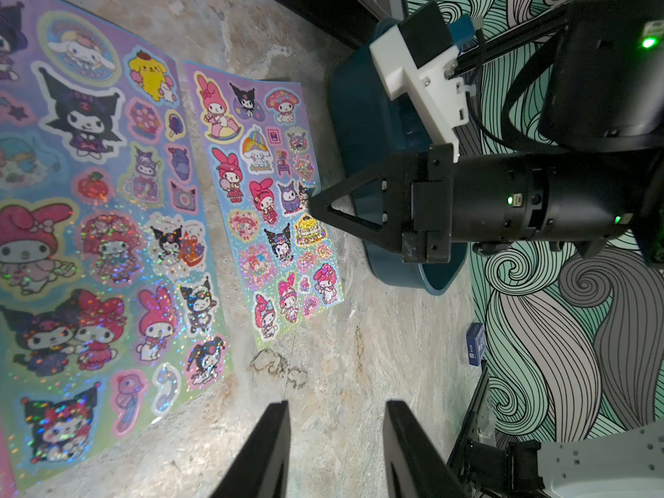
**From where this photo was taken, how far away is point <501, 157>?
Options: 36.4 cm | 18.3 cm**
18.3 cm

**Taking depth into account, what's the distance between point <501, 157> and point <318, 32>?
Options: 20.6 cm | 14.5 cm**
20.6 cm

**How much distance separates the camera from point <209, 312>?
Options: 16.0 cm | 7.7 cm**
16.0 cm

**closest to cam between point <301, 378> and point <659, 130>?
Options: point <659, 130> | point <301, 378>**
point <659, 130>

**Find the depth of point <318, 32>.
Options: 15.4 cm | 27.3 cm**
27.3 cm

